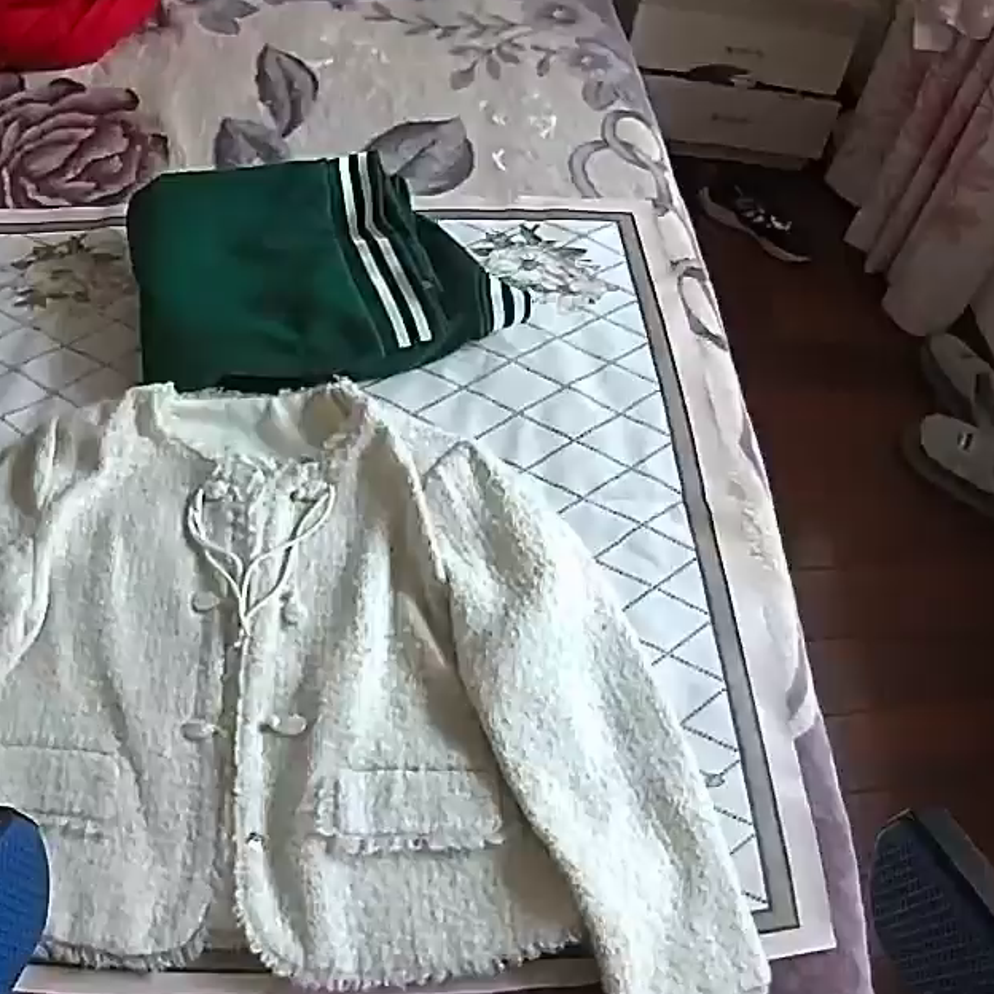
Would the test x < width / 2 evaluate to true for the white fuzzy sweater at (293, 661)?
Yes.
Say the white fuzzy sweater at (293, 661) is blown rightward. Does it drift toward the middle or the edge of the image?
The middle.
